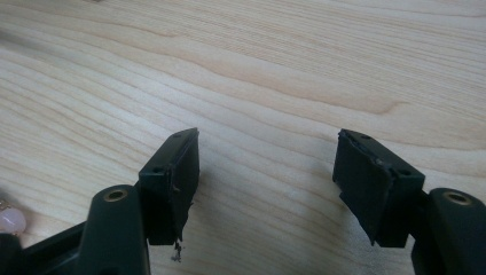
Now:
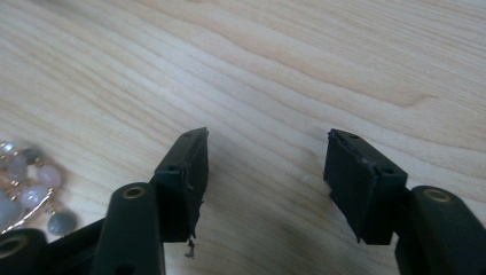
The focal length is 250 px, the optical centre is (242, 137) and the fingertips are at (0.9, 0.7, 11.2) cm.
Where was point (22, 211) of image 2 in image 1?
out of view
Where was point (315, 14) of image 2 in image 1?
[284, 38]
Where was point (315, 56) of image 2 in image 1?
[288, 75]
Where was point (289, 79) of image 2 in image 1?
[265, 98]
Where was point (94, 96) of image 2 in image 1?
[67, 131]
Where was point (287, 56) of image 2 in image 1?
[261, 78]
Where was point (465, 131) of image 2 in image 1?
[441, 131]
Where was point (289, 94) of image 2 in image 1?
[267, 112]
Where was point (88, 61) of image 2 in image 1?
[62, 97]
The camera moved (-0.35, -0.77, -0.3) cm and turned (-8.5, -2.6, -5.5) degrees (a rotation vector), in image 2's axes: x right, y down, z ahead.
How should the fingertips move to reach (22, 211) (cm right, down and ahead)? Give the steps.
Match in image 1: out of view, so can't triangulate
Depth ≈ 10.2 cm
Right of the camera = (x − centre x) × depth ÷ focal length = (22 − 242) × 10.2 ÷ 250 = -9.0 cm
Down from the camera = (y − centre y) × depth ÷ focal length = (211 − 137) × 10.2 ÷ 250 = 3.0 cm
Offset = (right, down, depth) − fingertips = (-9.0, 3.0, 10.2) − (0.9, 0.7, 11.2) = (-9.9, 2.3, -1.0) cm
Between the fingers? no
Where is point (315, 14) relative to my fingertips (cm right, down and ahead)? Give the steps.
Match in image 1: (284, 38)
Lens distortion: small, but the parallax is too slight for a reliable depth
Depth ≈ 14.3 cm
Right of the camera = (x − centre x) × depth ÷ focal length = (315 − 242) × 14.3 ÷ 250 = 4.2 cm
Down from the camera = (y − centre y) × depth ÷ focal length = (14 − 137) × 14.3 ÷ 250 = -7.0 cm
Offset = (right, down, depth) − fingertips = (4.2, -7.0, 14.3) − (0.9, 0.7, 11.2) = (3.3, -7.7, 3.1) cm
Between the fingers? no
